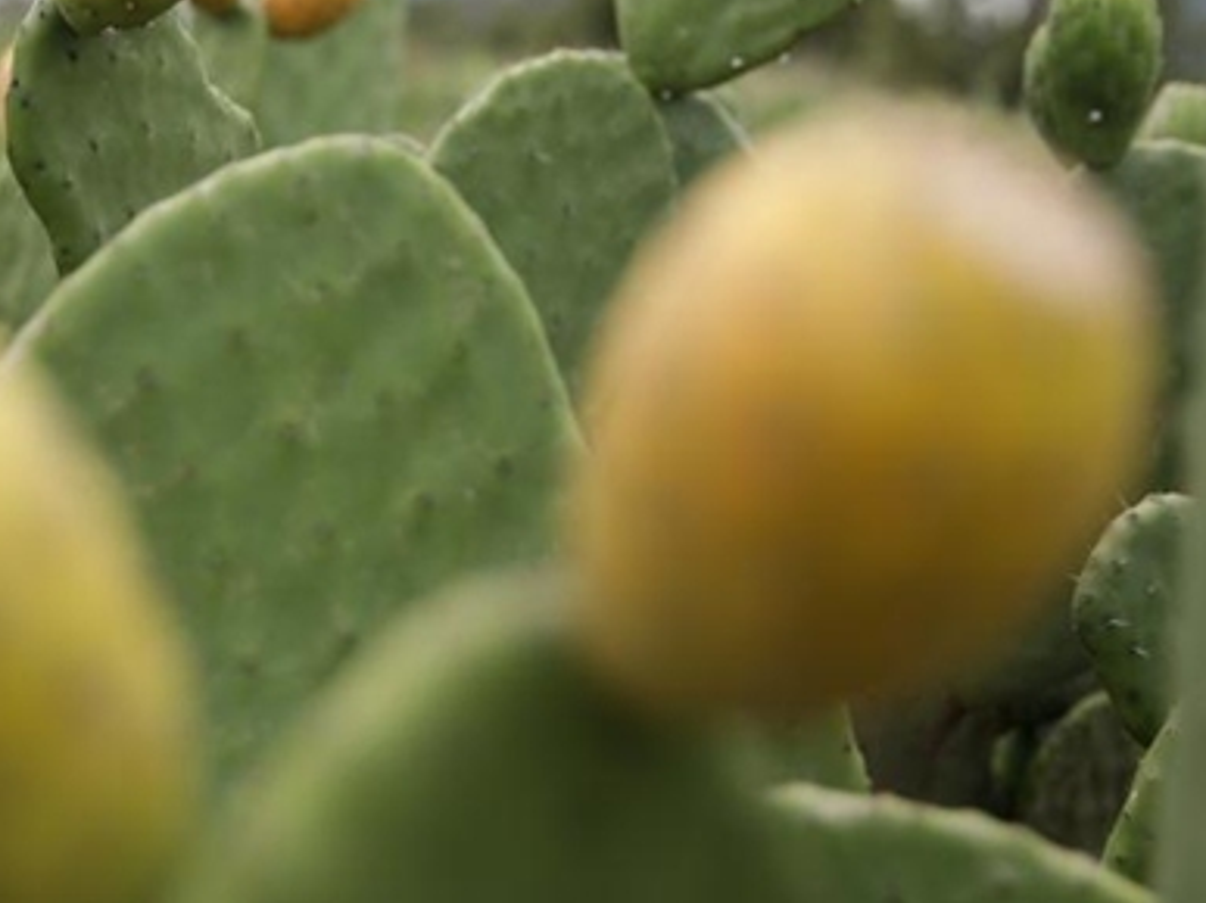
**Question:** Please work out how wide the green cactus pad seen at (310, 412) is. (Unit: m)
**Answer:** About 0.168 m

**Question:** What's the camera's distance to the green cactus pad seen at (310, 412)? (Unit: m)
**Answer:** About 1.062 m

